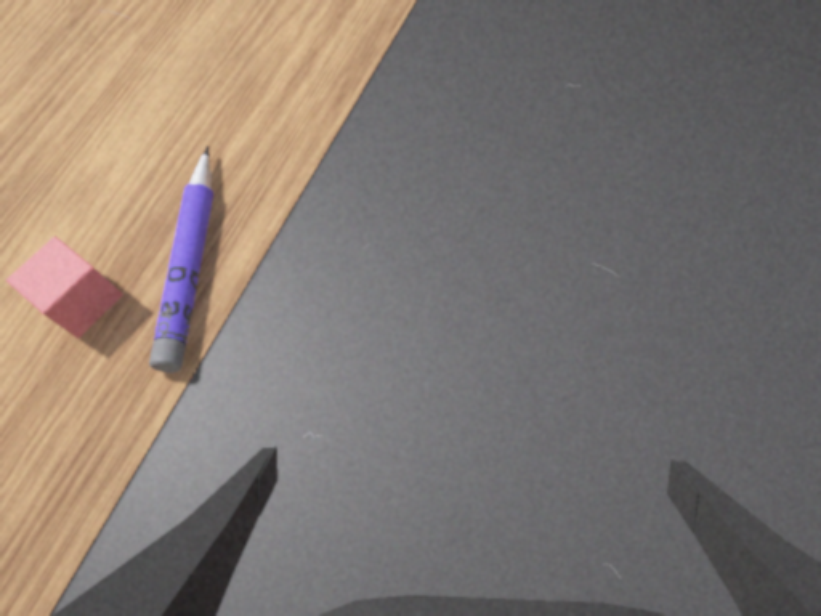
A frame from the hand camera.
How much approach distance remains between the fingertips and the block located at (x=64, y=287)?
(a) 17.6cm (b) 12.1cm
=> b
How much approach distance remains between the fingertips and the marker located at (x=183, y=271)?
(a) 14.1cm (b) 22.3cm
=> a
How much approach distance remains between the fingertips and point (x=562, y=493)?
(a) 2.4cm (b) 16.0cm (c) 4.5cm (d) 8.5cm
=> d
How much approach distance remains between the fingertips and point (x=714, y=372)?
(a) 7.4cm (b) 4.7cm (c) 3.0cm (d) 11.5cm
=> d
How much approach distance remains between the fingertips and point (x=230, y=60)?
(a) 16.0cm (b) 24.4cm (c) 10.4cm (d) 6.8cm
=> b
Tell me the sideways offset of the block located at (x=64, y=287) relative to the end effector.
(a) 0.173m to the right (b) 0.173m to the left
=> b
